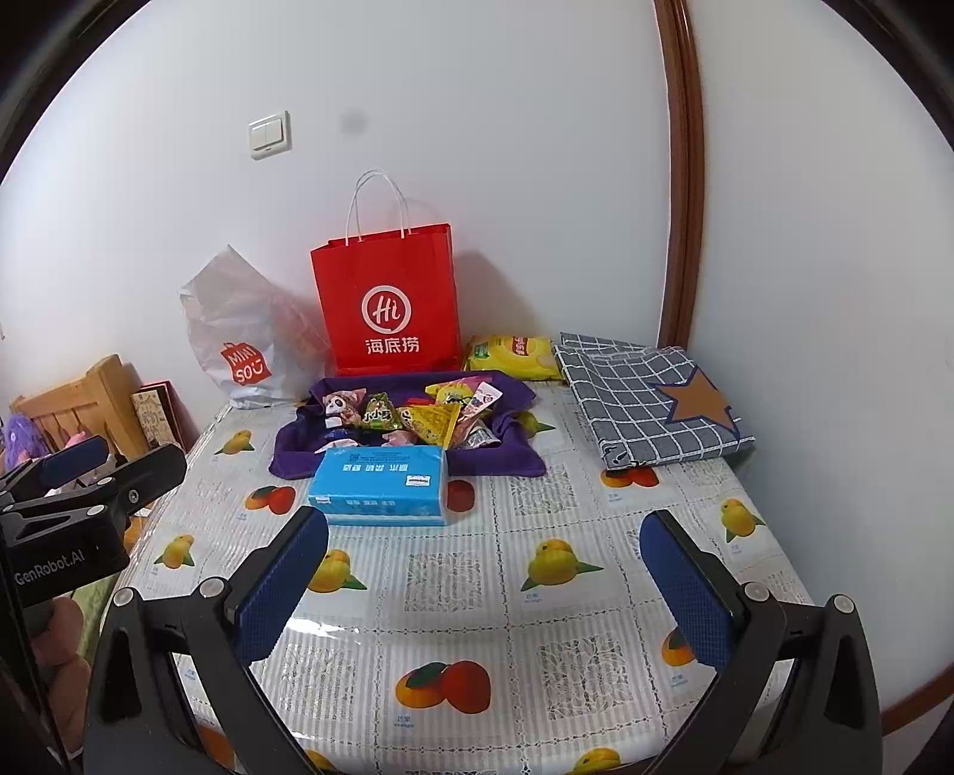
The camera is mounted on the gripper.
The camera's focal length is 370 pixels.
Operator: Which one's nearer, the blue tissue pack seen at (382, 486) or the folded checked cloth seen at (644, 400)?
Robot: The blue tissue pack.
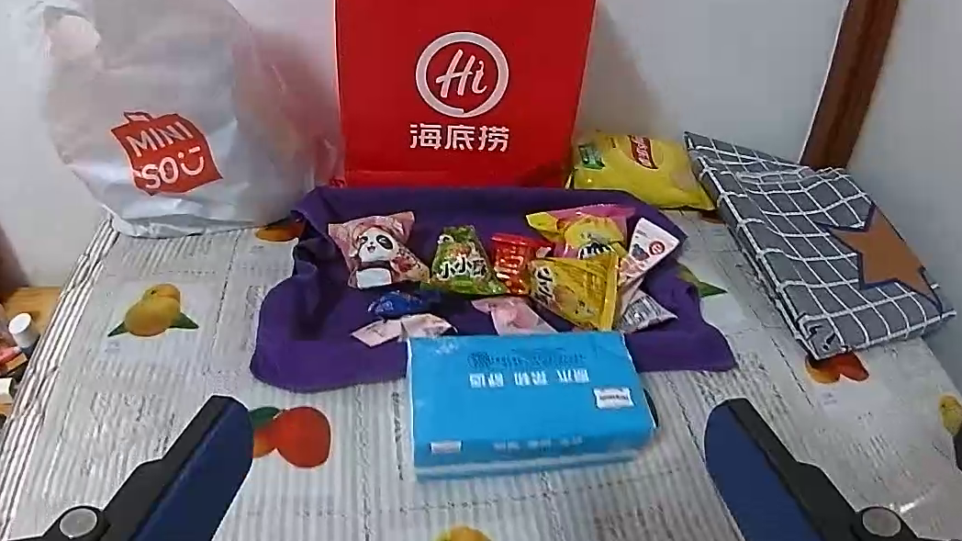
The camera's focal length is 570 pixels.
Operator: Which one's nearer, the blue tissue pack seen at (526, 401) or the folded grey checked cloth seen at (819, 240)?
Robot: The blue tissue pack.
